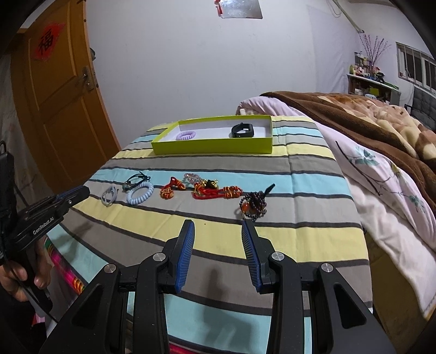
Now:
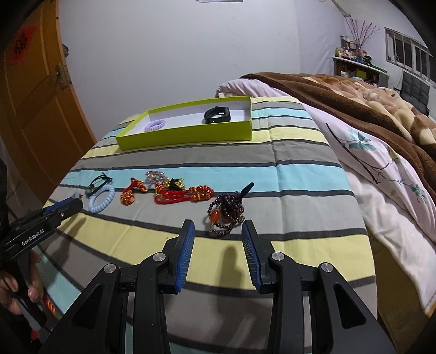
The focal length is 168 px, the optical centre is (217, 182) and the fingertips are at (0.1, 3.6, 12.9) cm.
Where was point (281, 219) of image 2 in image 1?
[293, 213]
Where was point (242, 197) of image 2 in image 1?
[264, 196]
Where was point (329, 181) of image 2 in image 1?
[332, 188]
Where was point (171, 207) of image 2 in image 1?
[208, 201]
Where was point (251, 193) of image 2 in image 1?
[271, 193]
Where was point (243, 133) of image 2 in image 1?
[265, 147]
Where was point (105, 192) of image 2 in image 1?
[143, 188]
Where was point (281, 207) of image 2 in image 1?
[294, 204]
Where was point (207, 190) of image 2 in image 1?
[238, 189]
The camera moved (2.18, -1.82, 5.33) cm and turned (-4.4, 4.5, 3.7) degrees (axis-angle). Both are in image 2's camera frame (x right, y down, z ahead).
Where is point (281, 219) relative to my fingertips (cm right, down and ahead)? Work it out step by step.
Same point in image 1: (293, 213)
Lens distortion: small
With the camera's turn undone = (293, 213) rotated by (4.4, -4.5, -3.7) degrees = (278, 195)
Shift in y = 195 - 219 = -24 px
Pixels from centre = 195 - 182 = 13 px
Depth = (focal length · move down - pixels from centre · move ahead) / shift = (168 · (-1.82) - 13 · 5.33) / (-24) = (-305.76 - 69.29) / (-24) = -375.05 / (-24) = 15.6 cm
Right of the camera ≈ 6.4 cm
Down from the camera ≈ 3.7 cm
From the fingertips = (right, down, depth) - fingertips = (6.4, 3.7, 15.6) - (0.1, 3.6, 12.9) = (6.3, 0.1, 2.7) cm
Between the fingers? no
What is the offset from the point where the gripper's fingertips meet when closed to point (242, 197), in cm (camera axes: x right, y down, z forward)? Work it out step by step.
Same point in image 1: (264, 196)
Lens distortion: small
With the camera's turn undone = (264, 196) rotated by (4.4, -4.5, -3.7) degrees = (250, 180)
Shift in y = 180 - 197 = -17 px
Pixels from centre = 180 - 182 = -2 px
Depth = (focal length · move down - pixels from centre · move ahead) / shift = (168 · (-1.82) - (-2) · 5.33) / (-17) = (-305.76 - (-10.66)) / (-17) = -295.1 / (-17) = 17.4 cm
Right of the camera = (x - centre x) · depth / focal length = (242 - 217) · 17.4 / 168 = 2.6 cm
Down from the camera = (y - centre y) · depth / focal length = (197 - 182) · 17.4 / 168 = 1.6 cm
From the fingertips = (right, down, depth) - fingertips = (2.6, 1.6, 17.4) - (0.1, 3.6, 12.9) = (2.5, -2.0, 4.5) cm
Between the fingers? no
